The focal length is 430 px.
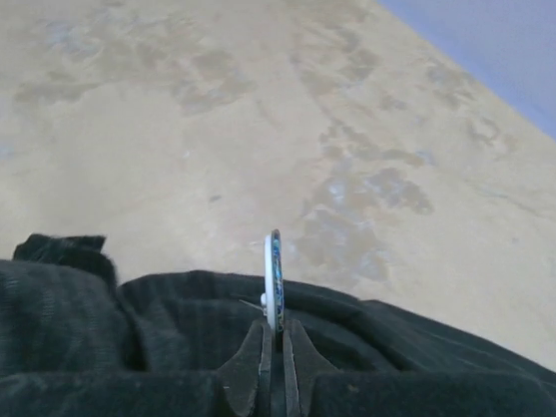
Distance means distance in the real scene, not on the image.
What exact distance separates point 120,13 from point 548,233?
49.4cm

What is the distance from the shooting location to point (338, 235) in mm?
371

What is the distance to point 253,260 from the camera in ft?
1.15

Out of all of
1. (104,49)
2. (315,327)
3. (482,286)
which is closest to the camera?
(315,327)

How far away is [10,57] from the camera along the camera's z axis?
0.43m

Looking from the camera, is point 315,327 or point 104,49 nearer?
point 315,327

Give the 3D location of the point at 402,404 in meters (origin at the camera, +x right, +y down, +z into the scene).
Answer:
(0.009, 0.015, 0.032)

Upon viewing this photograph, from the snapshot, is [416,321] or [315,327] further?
[416,321]

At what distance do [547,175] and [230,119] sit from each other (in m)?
0.32

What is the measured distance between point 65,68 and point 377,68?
1.068 feet

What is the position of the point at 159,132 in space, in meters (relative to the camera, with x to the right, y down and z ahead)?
(-0.110, -0.071, 0.405)

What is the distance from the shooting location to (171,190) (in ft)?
1.23

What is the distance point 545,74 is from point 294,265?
333mm

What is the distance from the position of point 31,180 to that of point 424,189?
1.141 ft

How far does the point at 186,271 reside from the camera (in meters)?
0.34

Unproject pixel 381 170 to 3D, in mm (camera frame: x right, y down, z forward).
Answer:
(99, -36, 412)

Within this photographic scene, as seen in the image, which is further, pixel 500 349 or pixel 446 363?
pixel 500 349

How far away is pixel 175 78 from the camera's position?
0.44m

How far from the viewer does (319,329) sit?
292mm

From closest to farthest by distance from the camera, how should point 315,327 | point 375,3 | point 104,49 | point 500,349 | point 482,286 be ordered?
point 315,327
point 500,349
point 482,286
point 104,49
point 375,3

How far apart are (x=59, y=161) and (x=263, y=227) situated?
18.6 cm

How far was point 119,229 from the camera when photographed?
35.2 cm

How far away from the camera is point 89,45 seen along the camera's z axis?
0.45 metres
